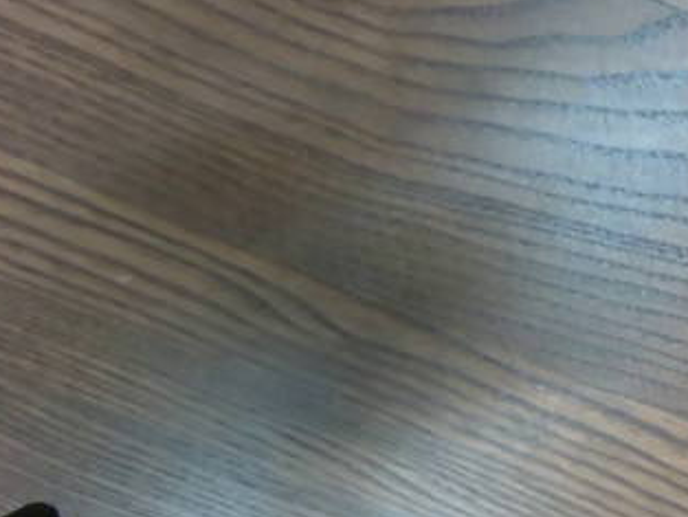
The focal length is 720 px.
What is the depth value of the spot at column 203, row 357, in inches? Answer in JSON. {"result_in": 9.9}
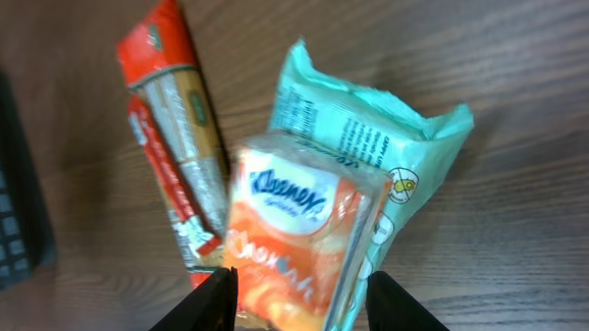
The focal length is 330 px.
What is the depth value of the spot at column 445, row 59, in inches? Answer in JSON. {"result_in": 7.7}
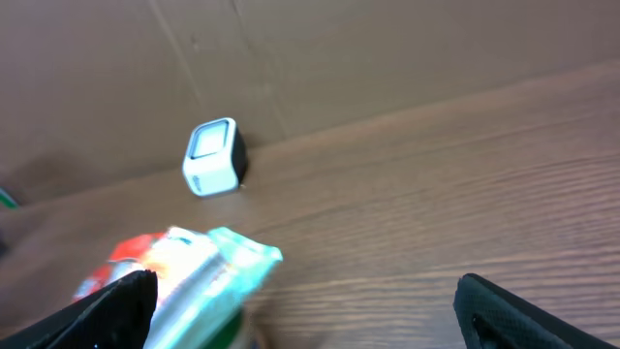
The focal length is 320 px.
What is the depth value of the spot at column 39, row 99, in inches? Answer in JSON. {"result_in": 26.2}
